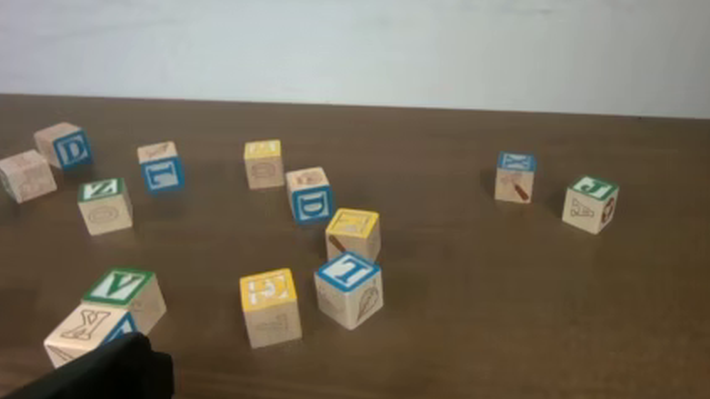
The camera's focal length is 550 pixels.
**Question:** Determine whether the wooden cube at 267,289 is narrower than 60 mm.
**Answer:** Yes

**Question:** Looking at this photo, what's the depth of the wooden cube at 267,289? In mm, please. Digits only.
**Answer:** 325

